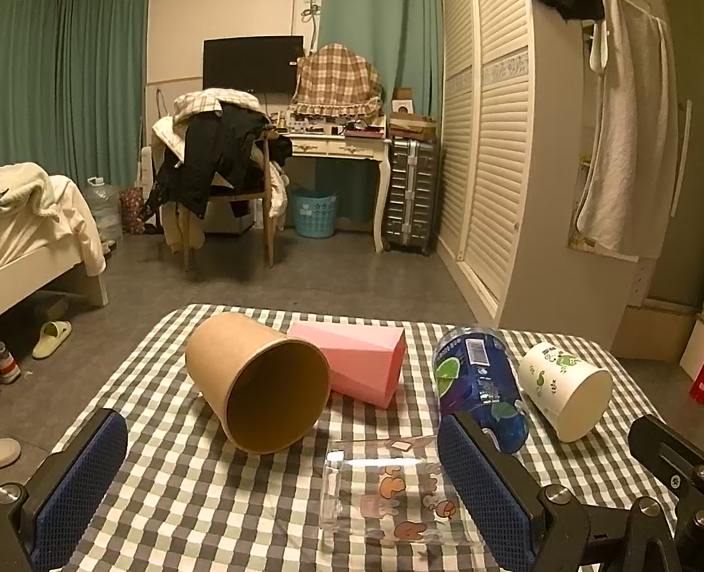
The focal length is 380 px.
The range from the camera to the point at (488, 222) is 1.71 metres.
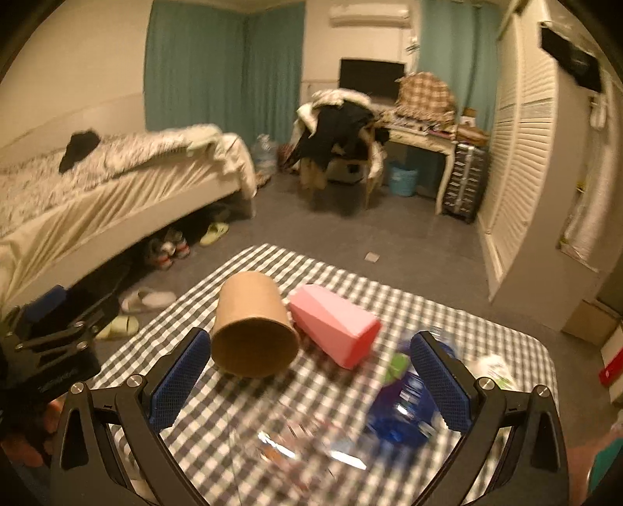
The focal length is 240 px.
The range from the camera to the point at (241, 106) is 2.92 metres.
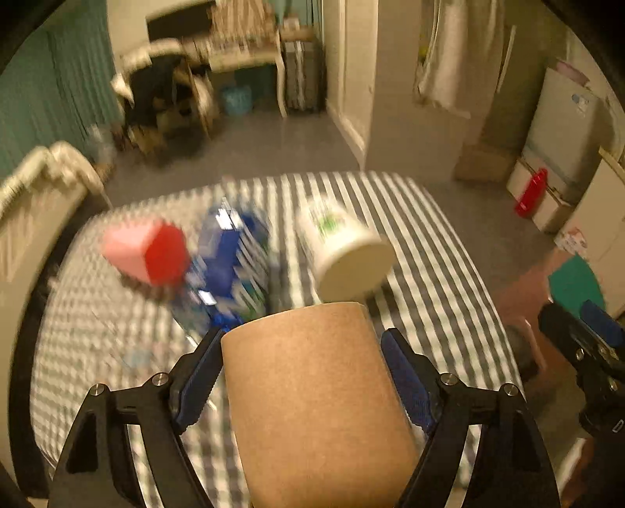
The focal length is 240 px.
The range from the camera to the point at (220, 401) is 0.16 metres.
